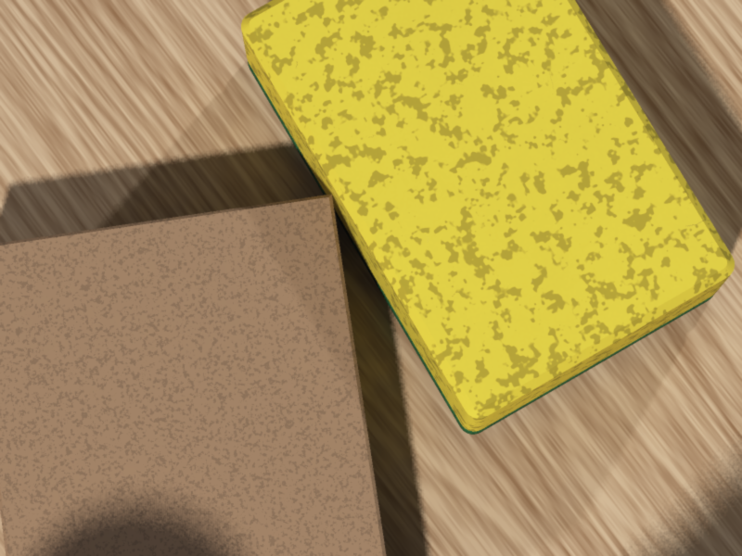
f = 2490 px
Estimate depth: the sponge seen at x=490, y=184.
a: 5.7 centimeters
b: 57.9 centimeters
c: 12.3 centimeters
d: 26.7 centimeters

b

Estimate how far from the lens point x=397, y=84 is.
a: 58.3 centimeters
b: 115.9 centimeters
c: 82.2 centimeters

a

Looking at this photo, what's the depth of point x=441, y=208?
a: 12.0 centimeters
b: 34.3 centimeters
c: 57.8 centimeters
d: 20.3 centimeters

c

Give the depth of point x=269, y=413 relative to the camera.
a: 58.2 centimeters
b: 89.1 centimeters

a

